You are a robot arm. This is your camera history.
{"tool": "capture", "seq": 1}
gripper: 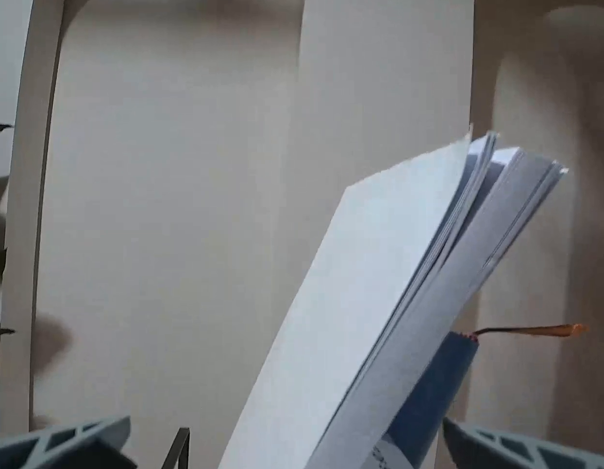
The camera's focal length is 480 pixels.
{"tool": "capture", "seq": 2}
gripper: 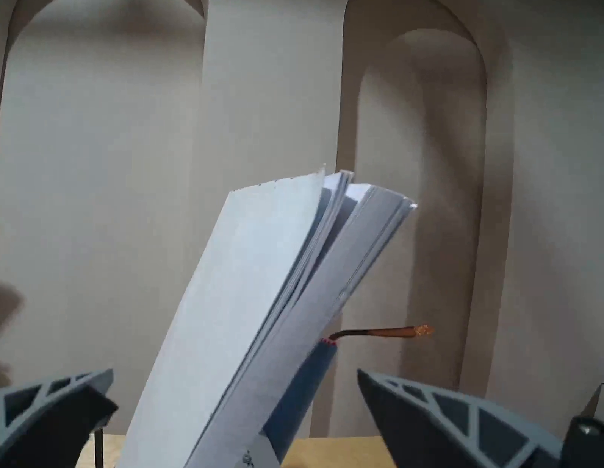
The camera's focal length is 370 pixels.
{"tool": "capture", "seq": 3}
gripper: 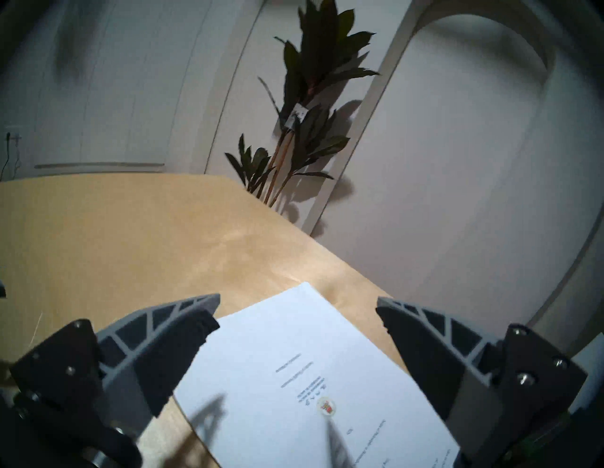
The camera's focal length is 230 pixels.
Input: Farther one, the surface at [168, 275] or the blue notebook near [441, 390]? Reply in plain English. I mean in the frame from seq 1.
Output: Depth comparison of the surface at [168, 275] and the blue notebook near [441, 390]: the farther is the surface at [168, 275].
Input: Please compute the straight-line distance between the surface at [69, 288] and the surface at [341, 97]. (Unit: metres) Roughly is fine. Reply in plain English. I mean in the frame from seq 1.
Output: The segment joining the surface at [69, 288] and the surface at [341, 97] has a length of 1.0 meters.
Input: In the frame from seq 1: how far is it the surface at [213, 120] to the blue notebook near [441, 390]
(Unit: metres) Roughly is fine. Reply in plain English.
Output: The direct distance between the surface at [213, 120] and the blue notebook near [441, 390] works out to 1.4 meters.
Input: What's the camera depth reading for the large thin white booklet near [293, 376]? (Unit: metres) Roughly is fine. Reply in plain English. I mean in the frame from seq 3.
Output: Seen from the camera, the large thin white booklet near [293, 376] lies at a depth of 0.2 meters.
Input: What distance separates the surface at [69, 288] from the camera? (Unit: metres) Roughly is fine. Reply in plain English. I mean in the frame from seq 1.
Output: The estimated depth of the surface at [69, 288] from the camera is 1.5 meters.
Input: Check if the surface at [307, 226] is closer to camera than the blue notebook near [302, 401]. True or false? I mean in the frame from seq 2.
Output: true
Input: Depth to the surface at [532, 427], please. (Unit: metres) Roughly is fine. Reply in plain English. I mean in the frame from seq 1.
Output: The depth at the surface at [532, 427] is 1.5 meters.
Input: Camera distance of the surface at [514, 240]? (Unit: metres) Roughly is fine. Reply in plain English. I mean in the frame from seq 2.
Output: The surface at [514, 240] lies at roughly 1.6 meters from the camera.
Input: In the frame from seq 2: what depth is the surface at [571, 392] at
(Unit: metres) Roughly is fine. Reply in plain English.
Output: The camera sees the surface at [571, 392] at a depth of 1.7 meters.
